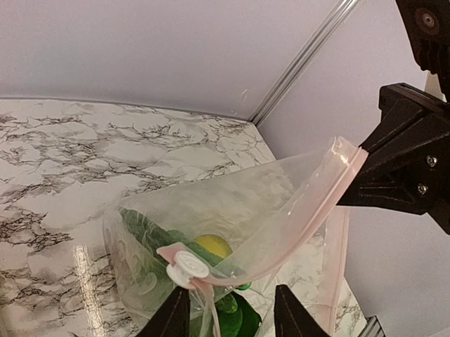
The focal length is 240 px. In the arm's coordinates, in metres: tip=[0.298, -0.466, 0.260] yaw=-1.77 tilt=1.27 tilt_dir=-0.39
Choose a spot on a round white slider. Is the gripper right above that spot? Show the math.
Round white slider: at (186, 267)
Where the gripper would land: (134, 332)
Error right in the picture ≈ -0.020 m (as if seen from straight overhead; perspective puts the point's pixel right of the landing spot)
Error up in the picture ≈ 0.010 m
Picture right, in the arm's axes = (cos(yaw), sin(yaw)) = (cos(-1.77), sin(-1.77)) = (-0.198, -0.980)
Picture up, in the arm's axes = (-sin(yaw), cos(yaw)) = (0.980, -0.198)
Move = error right × picture right + error up × picture up = -0.020 × (-0.198, -0.980) + 0.010 × (0.980, -0.198) = (0.014, 0.018) m
Target = tip + move = (0.298, -0.466) + (0.014, 0.018) = (0.312, -0.448) m
Distance to move = √(0.014² + 0.018²) = 0.023 m
Lined up (within 0.02 m)? 0.023 ≥ 0.02, so no
